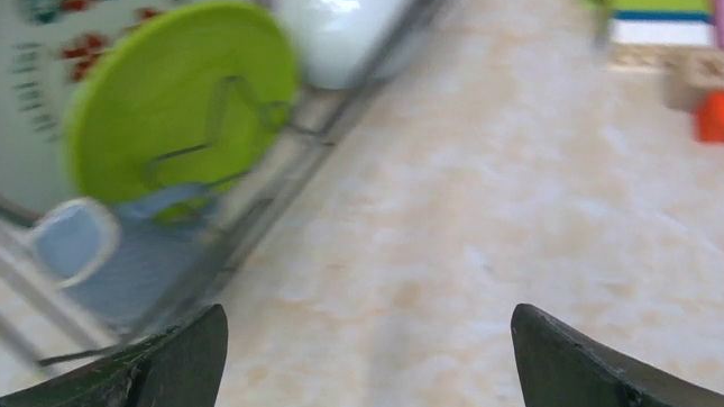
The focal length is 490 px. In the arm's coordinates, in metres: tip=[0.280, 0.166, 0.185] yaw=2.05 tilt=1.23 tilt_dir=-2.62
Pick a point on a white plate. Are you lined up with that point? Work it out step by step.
White plate: pixel (17, 29)
Spot straight below the gripper: (405, 375)
Offset right in the image ≈ -0.174 m
Offset up in the image ≈ 0.144 m
Image right, in the arm's axes = (cos(yaw), sin(yaw)) = (cos(2.05), sin(2.05)) = (-0.461, 0.887)
Image up, in the arm's axes = (-sin(yaw), cos(yaw)) = (-0.887, -0.461)
Move = offset right × image right + offset up × image up = -0.174 × (-0.461, 0.887) + 0.144 × (-0.887, -0.461) = (-0.048, -0.221) m
New position = tip + move = (0.280, 0.166) + (-0.048, -0.221) = (0.232, -0.055) m
Length of the move = √((-0.048)² + (-0.221)²) = 0.226 m
Lined up (within 0.02 m)? 0.226 ≥ 0.02, so no
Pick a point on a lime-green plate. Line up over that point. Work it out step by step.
Lime-green plate: pixel (159, 103)
Spot straight below the gripper: (405, 375)
Offset right in the image ≈ -0.122 m
Offset up in the image ≈ 0.128 m
Image right, in the arm's axes = (cos(yaw), sin(yaw)) = (cos(2.05), sin(2.05)) = (-0.461, 0.887)
Image up, in the arm's axes = (-sin(yaw), cos(yaw)) = (-0.887, -0.461)
Move = offset right × image right + offset up × image up = -0.122 × (-0.461, 0.887) + 0.128 × (-0.887, -0.461) = (-0.057, -0.167) m
New position = tip + move = (0.280, 0.166) + (-0.057, -0.167) = (0.223, -0.001) m
Length of the move = √((-0.057)² + (-0.167)²) = 0.176 m
Lined up before moving (within 0.02 m)? 0.176 ≥ 0.02, so no
